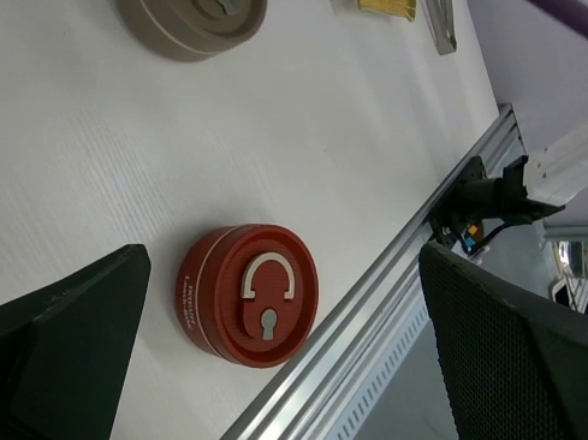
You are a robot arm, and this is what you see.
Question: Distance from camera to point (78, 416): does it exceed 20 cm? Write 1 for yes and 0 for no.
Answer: 0

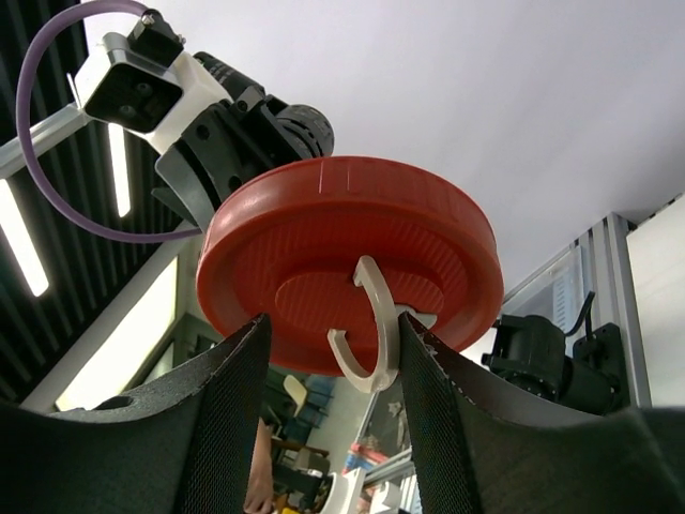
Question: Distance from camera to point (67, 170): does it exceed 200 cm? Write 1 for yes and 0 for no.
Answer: 1

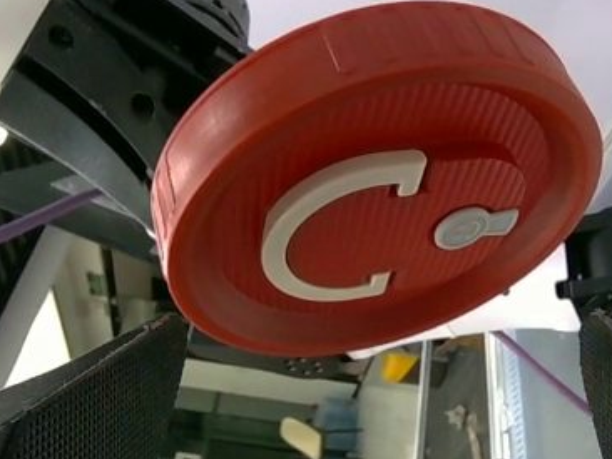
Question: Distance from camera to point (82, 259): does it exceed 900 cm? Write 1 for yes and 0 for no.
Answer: 0

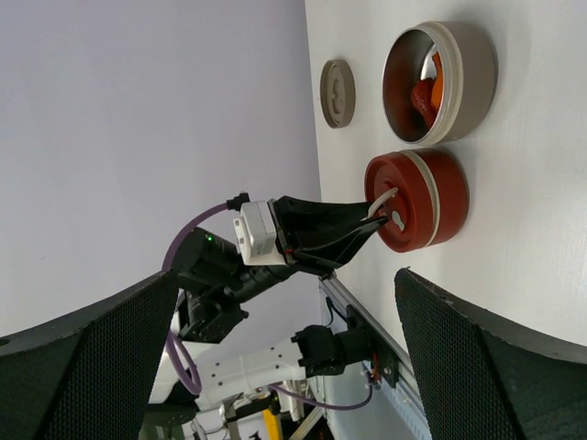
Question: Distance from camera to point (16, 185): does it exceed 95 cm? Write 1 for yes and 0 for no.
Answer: 0

